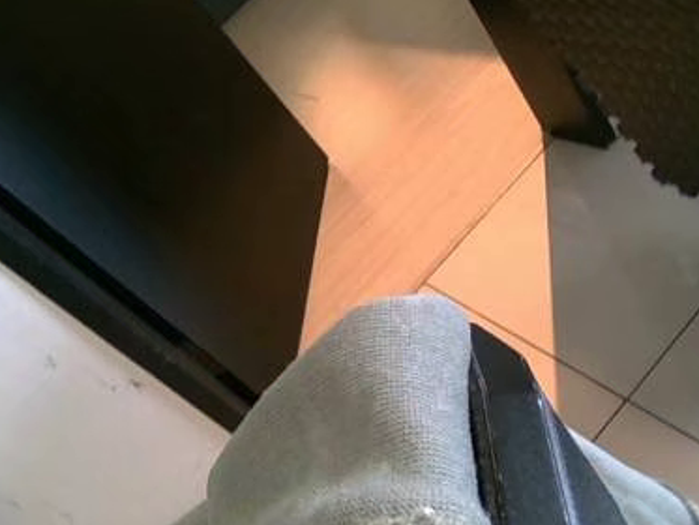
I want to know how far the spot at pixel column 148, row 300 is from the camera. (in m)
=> around 1.118 meters
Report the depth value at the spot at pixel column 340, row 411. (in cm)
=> around 8.4 centimeters
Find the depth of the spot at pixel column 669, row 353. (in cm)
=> around 98.8 centimeters
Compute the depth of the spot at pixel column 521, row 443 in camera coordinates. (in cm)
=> around 7.7 centimeters
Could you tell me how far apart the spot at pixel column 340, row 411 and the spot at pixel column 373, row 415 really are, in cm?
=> around 0.6 centimeters
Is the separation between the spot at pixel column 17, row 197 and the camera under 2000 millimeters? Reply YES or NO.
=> YES
